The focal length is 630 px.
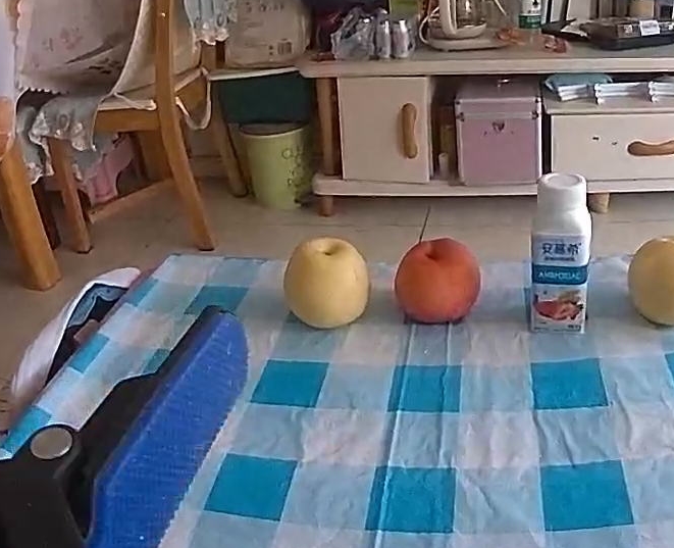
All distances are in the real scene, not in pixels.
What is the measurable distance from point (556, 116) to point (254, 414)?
4.025 feet

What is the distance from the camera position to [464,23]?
1.471 m

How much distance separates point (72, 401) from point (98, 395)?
25 mm

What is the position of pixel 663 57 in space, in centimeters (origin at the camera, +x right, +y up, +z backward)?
(79.5, 51.8, -131.7)

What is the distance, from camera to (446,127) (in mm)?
1612

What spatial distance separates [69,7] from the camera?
55.87 inches

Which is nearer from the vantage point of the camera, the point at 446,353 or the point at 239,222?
the point at 446,353

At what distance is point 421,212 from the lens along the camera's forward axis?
1723mm

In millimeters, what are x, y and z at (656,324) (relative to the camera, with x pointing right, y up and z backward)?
(270, -53, -491)

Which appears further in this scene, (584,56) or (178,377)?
(584,56)

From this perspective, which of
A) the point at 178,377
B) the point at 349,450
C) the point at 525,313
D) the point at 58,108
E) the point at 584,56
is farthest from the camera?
the point at 58,108

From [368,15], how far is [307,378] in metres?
1.250

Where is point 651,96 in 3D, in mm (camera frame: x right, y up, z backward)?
(793, 438, -1397)

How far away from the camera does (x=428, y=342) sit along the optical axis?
538 mm

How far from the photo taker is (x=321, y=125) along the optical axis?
166.5cm

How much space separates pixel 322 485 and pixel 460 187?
1.276 metres

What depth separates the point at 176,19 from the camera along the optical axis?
1.418m

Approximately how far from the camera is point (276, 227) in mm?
1766

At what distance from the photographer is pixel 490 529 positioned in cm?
36.1

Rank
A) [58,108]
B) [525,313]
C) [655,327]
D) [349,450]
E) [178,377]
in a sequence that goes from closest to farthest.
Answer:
[178,377] < [349,450] < [655,327] < [525,313] < [58,108]

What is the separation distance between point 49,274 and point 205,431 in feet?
5.525

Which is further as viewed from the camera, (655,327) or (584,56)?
(584,56)

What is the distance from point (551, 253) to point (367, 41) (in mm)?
1158
